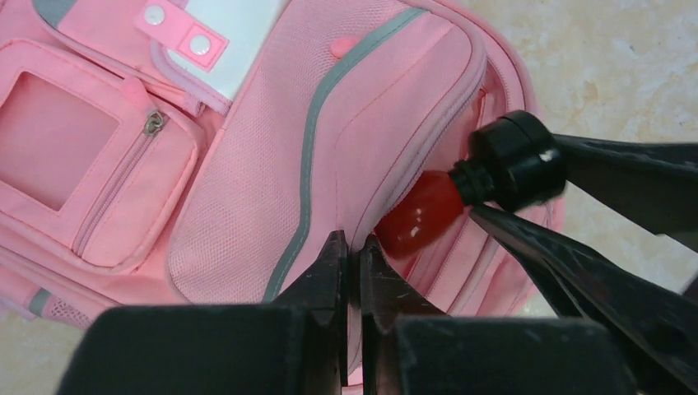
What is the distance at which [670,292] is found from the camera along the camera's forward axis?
9.3cm

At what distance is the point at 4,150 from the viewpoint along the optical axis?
23.6 centimetres

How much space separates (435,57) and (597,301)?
0.110 meters

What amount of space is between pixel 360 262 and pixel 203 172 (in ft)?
0.490

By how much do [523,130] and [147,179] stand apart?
0.707 feet

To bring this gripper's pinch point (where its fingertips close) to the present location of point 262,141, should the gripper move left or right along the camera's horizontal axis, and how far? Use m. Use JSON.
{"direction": "left", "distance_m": 0.055}

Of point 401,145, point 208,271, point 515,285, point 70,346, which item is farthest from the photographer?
point 70,346

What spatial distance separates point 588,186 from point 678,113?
0.283 metres

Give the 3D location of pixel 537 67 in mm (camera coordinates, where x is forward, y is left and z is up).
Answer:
(329, -170, 121)

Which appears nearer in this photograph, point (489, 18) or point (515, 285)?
point (515, 285)

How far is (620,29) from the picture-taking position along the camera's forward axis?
1.085 feet

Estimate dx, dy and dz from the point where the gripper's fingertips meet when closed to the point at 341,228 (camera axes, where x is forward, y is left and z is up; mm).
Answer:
(-11, 5, 7)

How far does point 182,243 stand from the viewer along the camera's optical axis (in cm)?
21.5

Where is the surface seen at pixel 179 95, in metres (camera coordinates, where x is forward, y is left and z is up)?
(0.231, 0.115, 0.067)

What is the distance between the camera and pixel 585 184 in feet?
0.479

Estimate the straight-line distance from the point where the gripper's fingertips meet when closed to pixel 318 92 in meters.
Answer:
0.074

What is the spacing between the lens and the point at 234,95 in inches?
8.90

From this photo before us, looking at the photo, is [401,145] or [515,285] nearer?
[401,145]

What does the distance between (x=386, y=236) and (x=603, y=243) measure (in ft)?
0.906

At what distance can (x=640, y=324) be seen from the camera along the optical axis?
0.092 m

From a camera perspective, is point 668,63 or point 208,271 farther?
point 668,63

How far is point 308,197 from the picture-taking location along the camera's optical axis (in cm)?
17.6

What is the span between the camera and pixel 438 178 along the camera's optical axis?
154 mm

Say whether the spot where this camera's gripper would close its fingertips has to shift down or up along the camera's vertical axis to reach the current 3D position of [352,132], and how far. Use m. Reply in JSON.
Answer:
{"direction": "up", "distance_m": 0.047}

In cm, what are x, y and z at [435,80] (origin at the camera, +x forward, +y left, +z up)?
(14.8, -3.4, 4.9)

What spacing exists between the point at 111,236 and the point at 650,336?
0.263 m

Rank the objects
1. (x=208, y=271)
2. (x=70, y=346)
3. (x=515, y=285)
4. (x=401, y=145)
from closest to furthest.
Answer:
1. (x=401, y=145)
2. (x=208, y=271)
3. (x=515, y=285)
4. (x=70, y=346)
